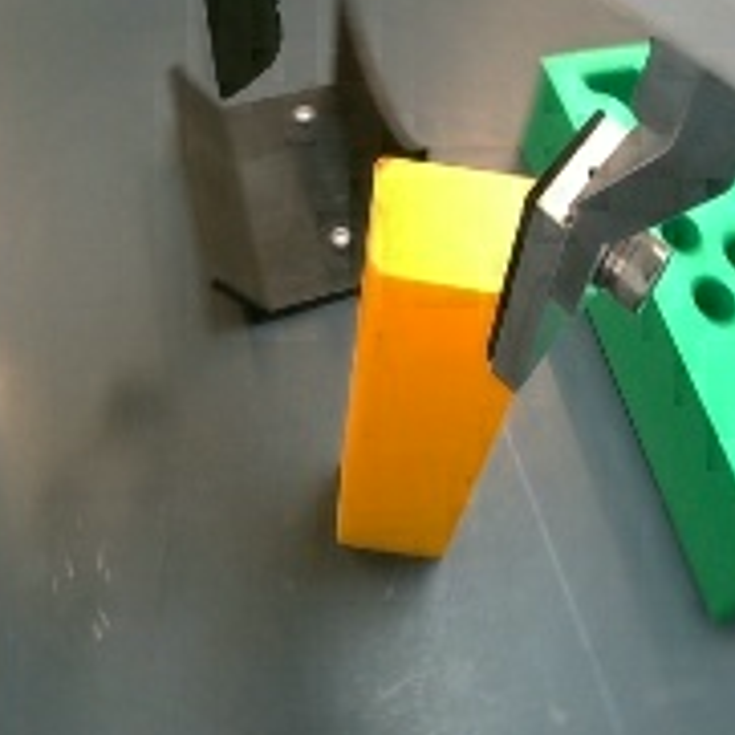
Compared with point <521, 42>, is point <201, 586> farther from the camera?
No
Please report the distance between the lens and point <452, 103>.
16.2 inches
Distance from camera: which is greater, point <201, 732> or point <704, 570>?
Point <704, 570>
In terms of distance to the camera, which is greater: point <436, 221> or point <728, 724>?
Point <728, 724>
